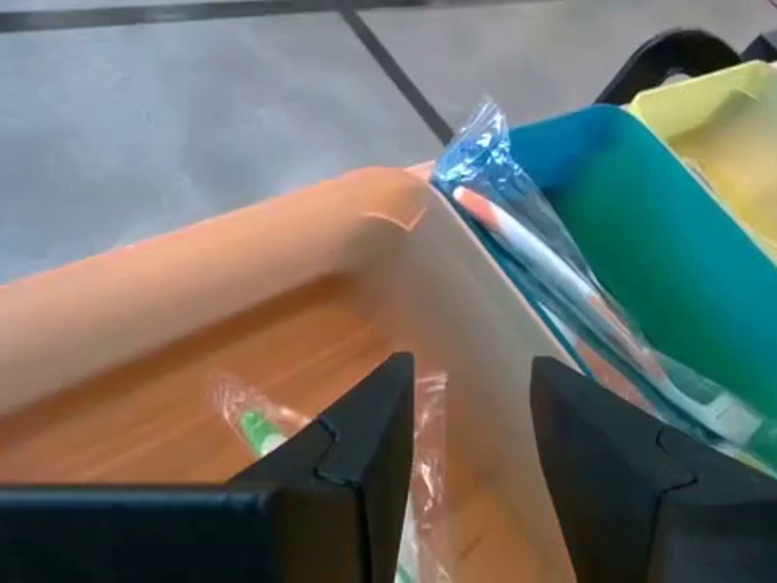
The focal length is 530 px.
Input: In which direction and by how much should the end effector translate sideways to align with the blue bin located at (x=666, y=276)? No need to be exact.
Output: right 105mm
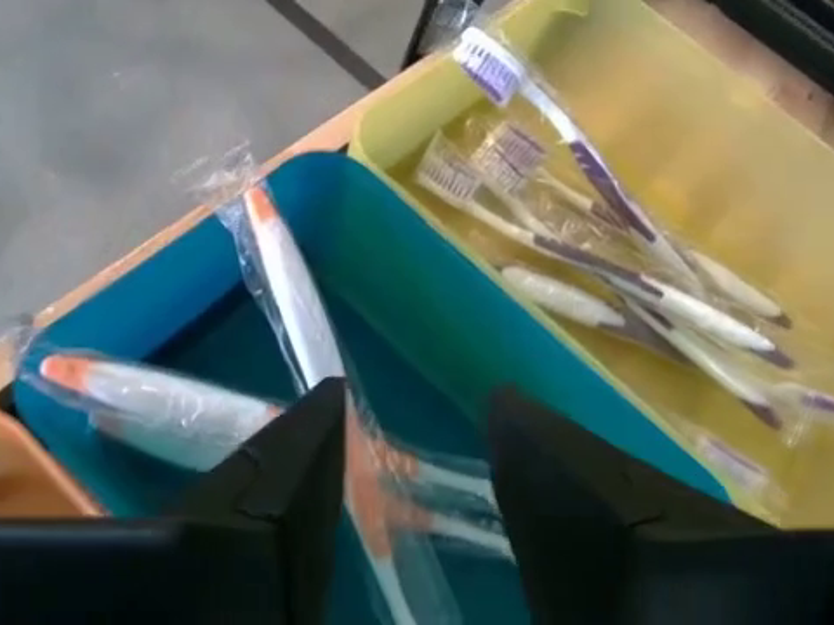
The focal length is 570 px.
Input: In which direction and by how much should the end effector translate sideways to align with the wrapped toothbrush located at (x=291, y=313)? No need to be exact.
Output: left 33mm
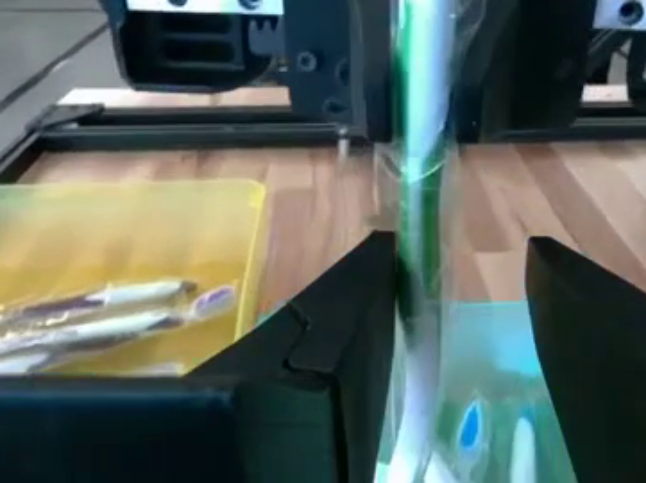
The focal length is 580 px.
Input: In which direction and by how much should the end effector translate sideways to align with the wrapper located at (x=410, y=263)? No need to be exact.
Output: left 10mm
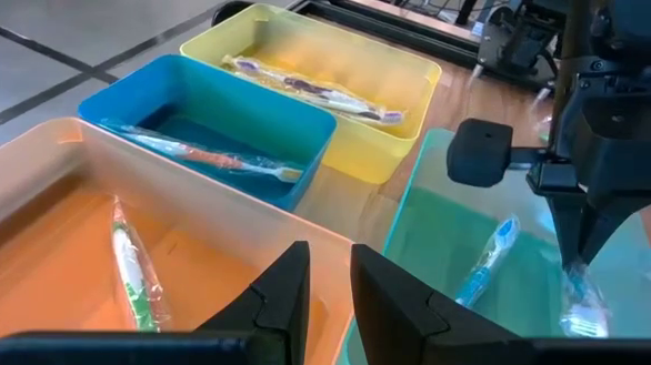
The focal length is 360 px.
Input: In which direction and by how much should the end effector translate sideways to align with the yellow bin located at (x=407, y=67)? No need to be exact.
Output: right 133mm
